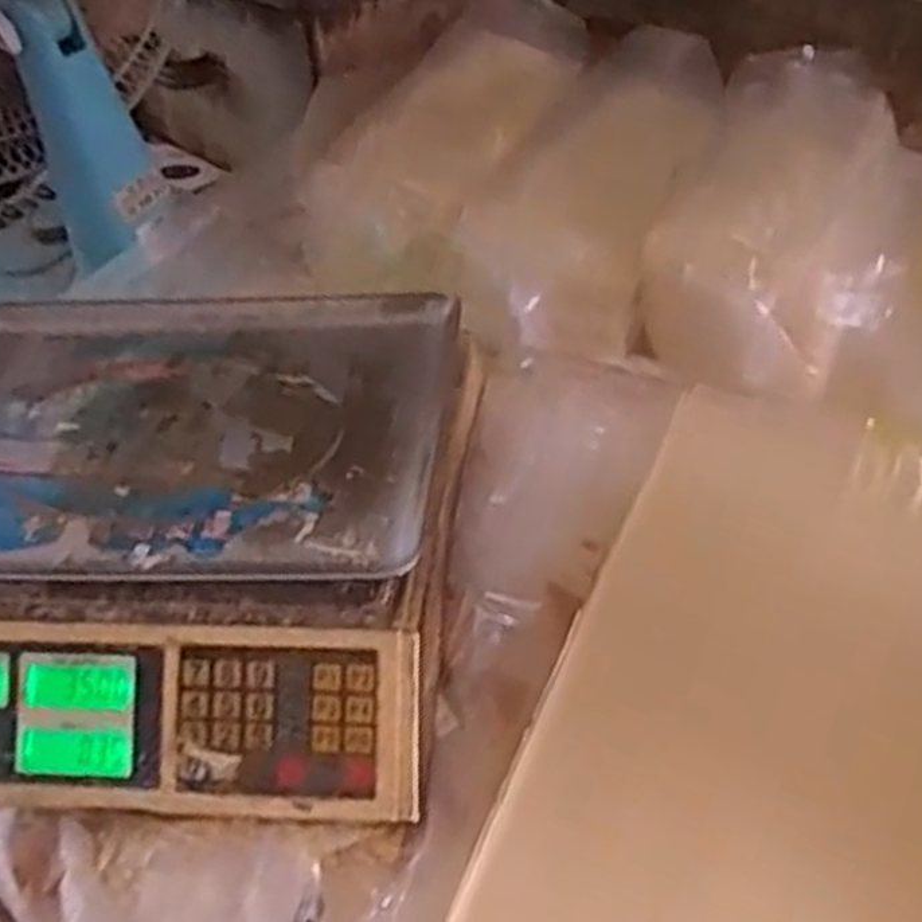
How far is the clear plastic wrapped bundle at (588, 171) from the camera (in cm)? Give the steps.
Endpoints: (639, 27), (521, 345)
True size ≈ 26.1 cm
Size in pixels = sqrt((639 - 521)^2 + (345 - 27)^2) = 339 px
Focal length ≈ 1040 px
Distance = focal length * true size / size in pixels = 1040 * 26.1 / 339 = 80.1 cm
